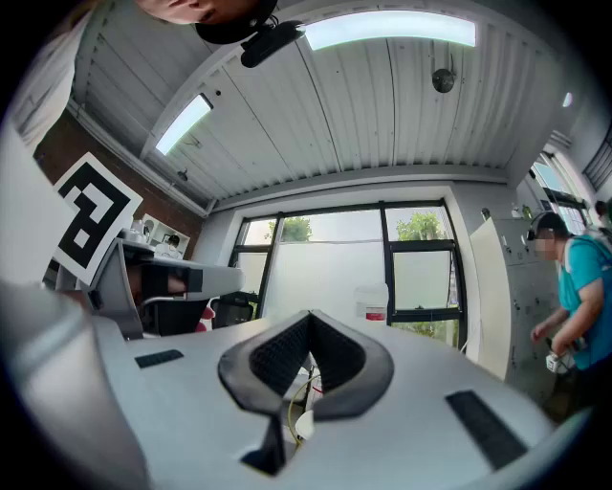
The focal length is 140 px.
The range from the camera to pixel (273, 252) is 2.2 meters.
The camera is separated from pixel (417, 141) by 1.2 meters.
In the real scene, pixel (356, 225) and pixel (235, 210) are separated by 2.2 meters, point to point.
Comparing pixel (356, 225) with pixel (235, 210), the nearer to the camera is pixel (356, 225).
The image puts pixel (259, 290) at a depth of 2.0 meters.
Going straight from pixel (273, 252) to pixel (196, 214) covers 2.2 meters.
